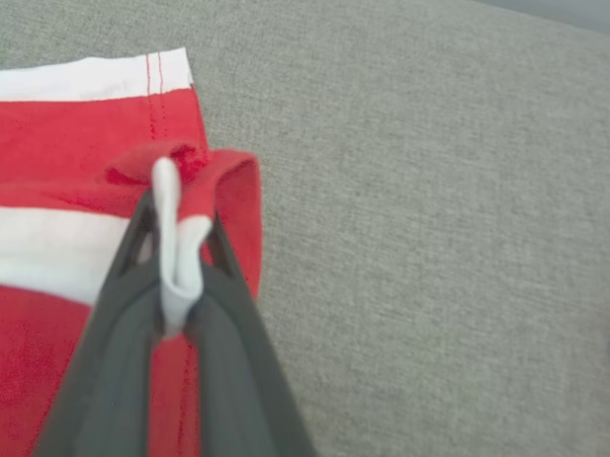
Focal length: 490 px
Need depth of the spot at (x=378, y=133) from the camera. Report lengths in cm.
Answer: 20.5 cm
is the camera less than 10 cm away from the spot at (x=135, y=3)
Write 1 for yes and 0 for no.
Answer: 0
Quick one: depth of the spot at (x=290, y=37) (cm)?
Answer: 21.3 cm
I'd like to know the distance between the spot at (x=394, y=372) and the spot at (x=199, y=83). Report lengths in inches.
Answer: 5.0 in
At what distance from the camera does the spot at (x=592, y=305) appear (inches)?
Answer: 8.1 in
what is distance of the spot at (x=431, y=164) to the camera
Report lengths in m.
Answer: 0.207 m
